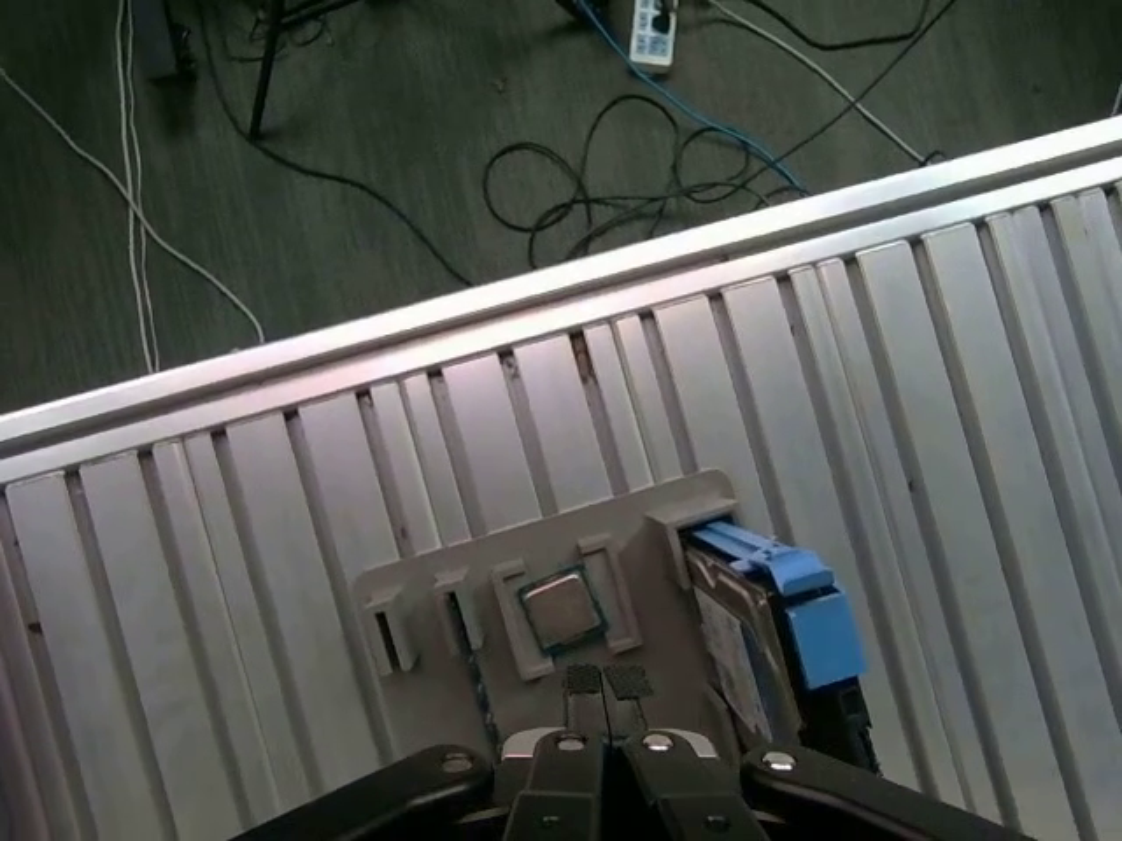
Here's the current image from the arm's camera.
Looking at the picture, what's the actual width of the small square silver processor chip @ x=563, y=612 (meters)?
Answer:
about 0.034 m
